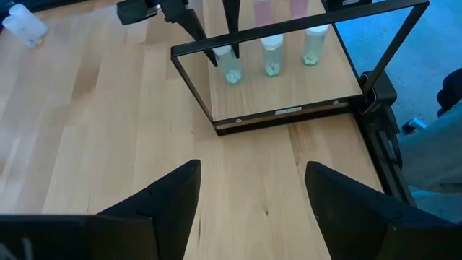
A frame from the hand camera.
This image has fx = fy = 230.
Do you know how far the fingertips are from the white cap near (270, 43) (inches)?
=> 8 in
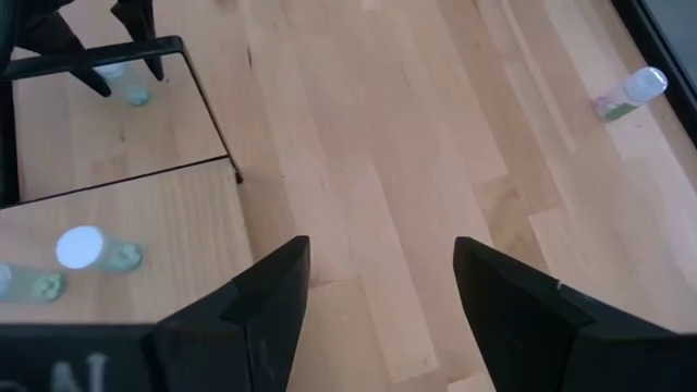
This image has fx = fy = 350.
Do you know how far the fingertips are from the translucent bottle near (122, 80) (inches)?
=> 13 in
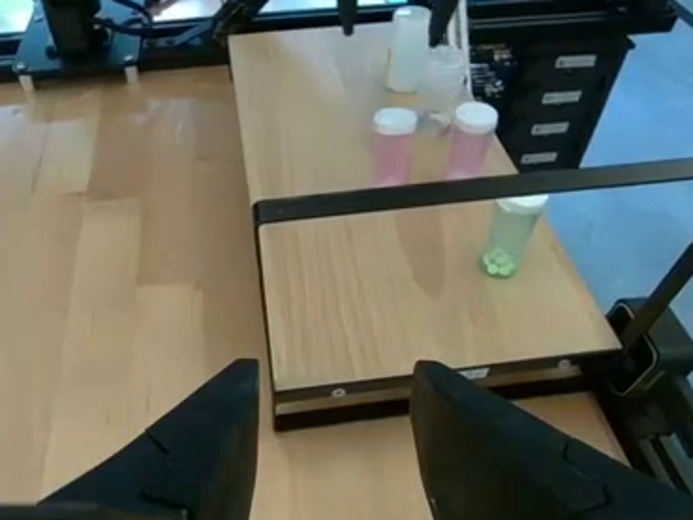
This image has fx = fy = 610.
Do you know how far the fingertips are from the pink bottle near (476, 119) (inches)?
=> 13 in
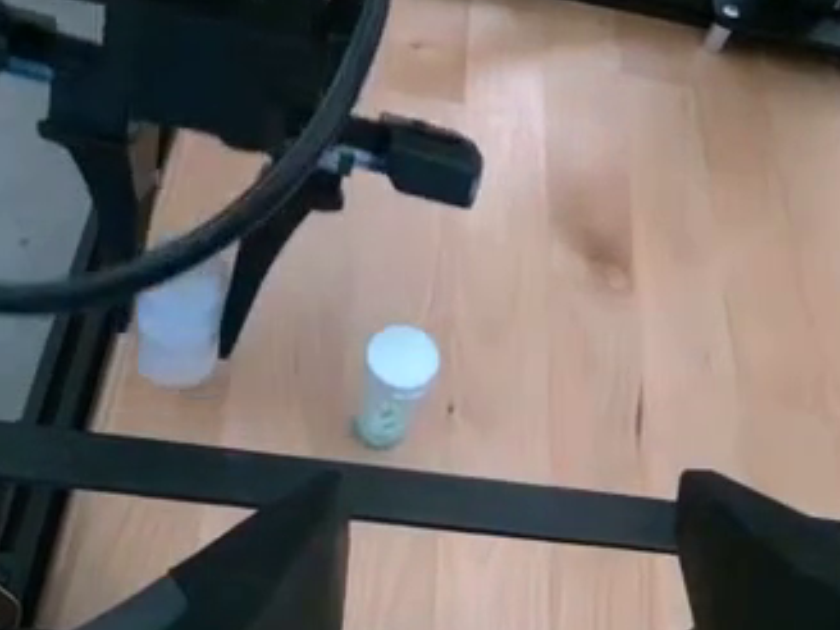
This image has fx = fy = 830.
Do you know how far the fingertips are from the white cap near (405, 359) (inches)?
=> 8 in
